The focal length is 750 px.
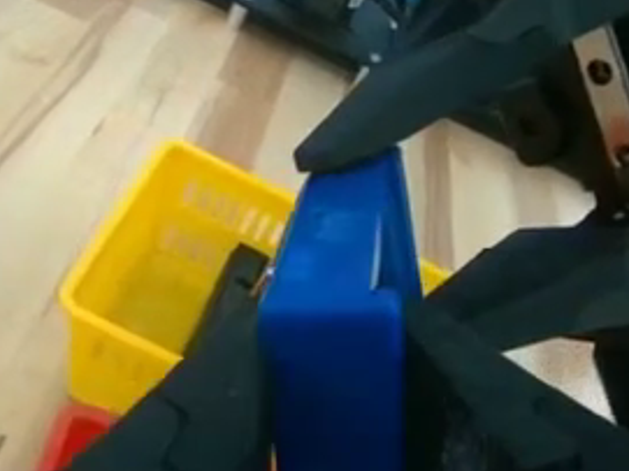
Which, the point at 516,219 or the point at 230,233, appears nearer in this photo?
the point at 230,233

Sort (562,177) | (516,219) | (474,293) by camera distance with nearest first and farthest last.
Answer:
(474,293) → (516,219) → (562,177)

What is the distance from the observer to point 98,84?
425 millimetres

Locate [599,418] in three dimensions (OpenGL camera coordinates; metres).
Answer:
(0.026, -0.016, -0.070)

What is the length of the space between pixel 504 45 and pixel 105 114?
31.3cm

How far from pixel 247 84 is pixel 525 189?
0.728ft

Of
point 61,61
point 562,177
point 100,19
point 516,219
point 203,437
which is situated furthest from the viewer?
point 562,177

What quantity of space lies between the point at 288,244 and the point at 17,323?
216 mm

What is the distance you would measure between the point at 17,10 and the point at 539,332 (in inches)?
15.98

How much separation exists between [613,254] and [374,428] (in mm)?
76

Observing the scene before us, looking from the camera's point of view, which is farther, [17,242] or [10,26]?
[10,26]

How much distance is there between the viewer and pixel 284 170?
0.447 meters

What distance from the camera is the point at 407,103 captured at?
131mm

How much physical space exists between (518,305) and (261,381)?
71mm

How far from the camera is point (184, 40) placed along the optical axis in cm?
50.7

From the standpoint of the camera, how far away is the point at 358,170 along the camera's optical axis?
0.424 feet

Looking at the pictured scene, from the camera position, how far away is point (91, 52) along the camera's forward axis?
0.446m

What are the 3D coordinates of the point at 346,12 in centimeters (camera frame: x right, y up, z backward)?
(2.4, 17.1, -57.0)

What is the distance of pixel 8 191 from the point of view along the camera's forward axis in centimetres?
33.3

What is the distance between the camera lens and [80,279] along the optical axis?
242 millimetres

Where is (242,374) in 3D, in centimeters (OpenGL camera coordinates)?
(-0.8, -1.5, -8.0)

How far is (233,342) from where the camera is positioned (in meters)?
0.087

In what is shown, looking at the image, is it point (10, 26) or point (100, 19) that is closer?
point (10, 26)
